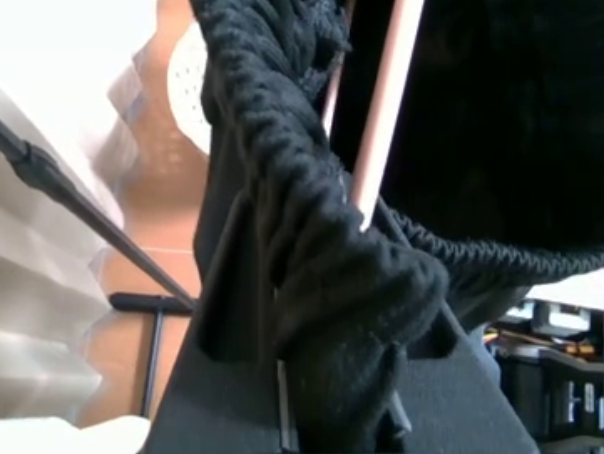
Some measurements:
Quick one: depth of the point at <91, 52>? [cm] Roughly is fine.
Its depth is about 108 cm.
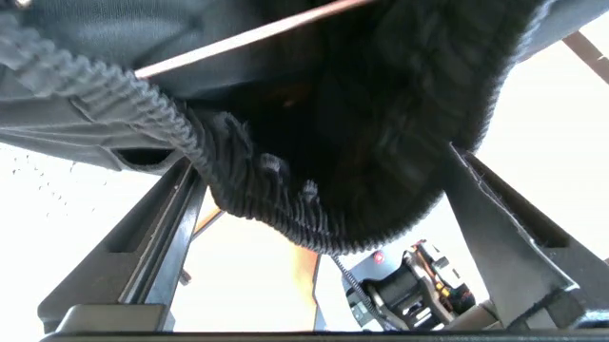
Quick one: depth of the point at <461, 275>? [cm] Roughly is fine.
Its depth is about 92 cm.
